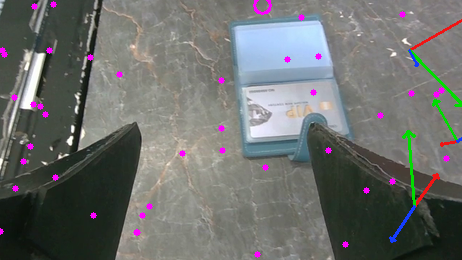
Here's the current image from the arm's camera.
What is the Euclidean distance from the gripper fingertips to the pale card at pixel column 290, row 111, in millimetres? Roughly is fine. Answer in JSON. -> {"result_mm": 160}
